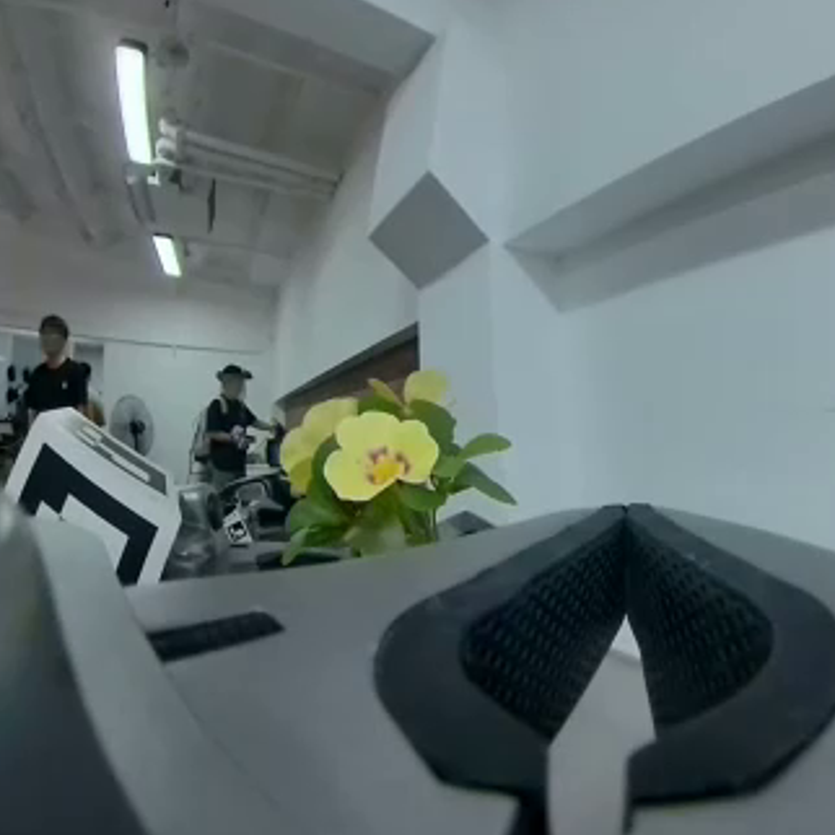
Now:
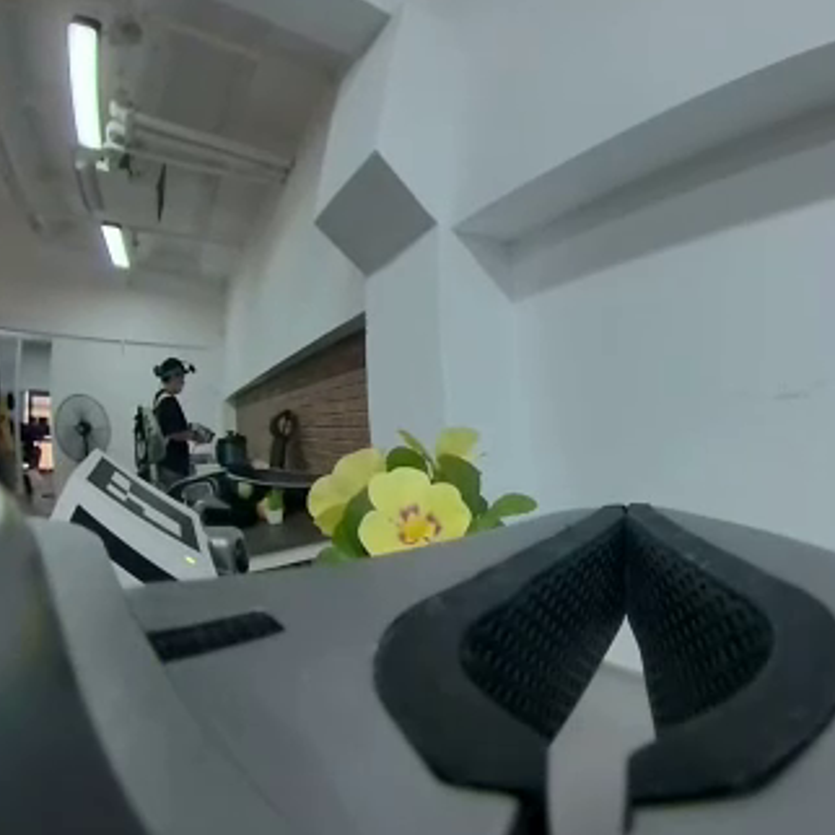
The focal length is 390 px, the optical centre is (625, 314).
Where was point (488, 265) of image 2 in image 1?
[539, 279]
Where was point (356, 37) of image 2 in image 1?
[401, 58]
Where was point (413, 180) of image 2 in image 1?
[465, 198]
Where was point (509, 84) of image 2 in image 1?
[555, 104]
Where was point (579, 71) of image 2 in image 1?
[624, 91]
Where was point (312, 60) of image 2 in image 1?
[358, 80]
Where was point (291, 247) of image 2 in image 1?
[342, 259]
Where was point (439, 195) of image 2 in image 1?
[490, 213]
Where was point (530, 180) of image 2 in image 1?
[579, 198]
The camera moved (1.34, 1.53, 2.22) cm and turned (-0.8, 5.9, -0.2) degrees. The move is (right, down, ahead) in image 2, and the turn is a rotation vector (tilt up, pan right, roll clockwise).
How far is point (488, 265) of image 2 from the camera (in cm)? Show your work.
Match in image 1: (539, 279)
Lens distortion: small
Without the rotation = (539, 279) rotated by (0.8, -5.9, 0.2) degrees = (496, 272)
Shift in x = 496 − 488 = 8 px, too small to triangulate
Depth by eye ≈ 87.0 cm
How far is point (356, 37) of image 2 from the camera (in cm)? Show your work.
Match in image 1: (401, 58)
Lens distortion: too large to triangulate
Depth by eye ≈ 86.3 cm
